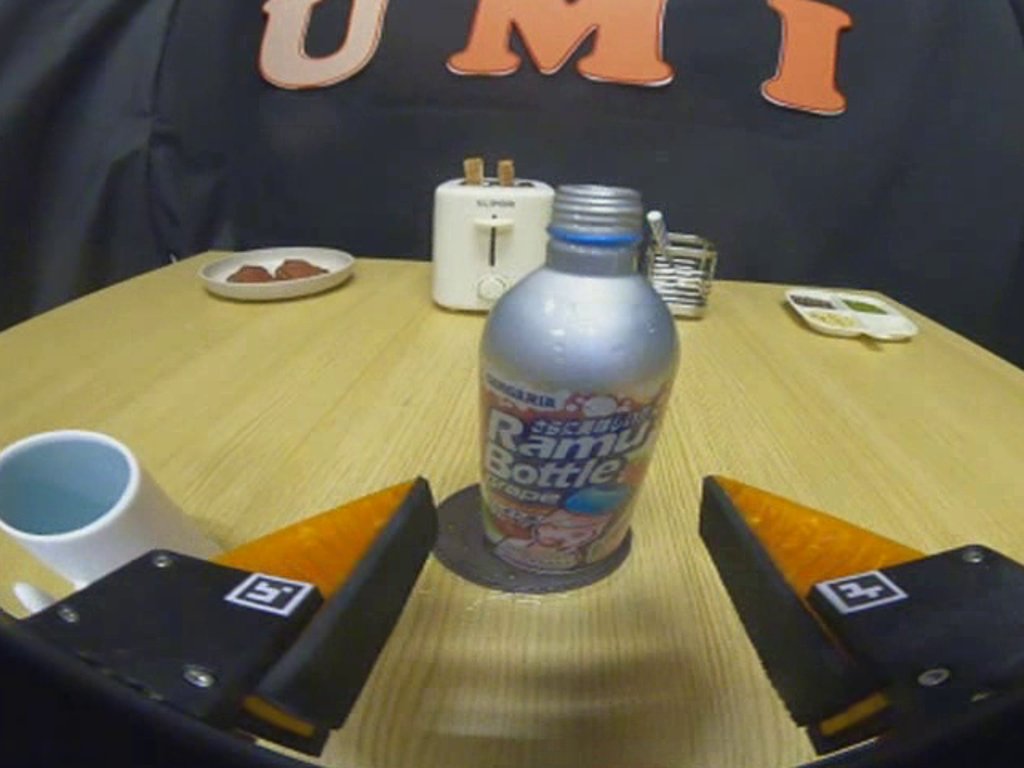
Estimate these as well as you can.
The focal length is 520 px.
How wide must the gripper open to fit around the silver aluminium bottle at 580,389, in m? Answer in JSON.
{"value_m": 0.057}
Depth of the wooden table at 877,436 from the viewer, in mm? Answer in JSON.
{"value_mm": 311}
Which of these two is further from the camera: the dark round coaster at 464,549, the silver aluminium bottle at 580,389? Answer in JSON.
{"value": "dark round coaster"}
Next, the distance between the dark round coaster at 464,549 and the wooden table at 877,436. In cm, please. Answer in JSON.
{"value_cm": 28.8}
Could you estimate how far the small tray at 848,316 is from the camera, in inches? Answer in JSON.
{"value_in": 20.9}
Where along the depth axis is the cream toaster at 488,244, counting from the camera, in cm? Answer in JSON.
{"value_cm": 49.4}
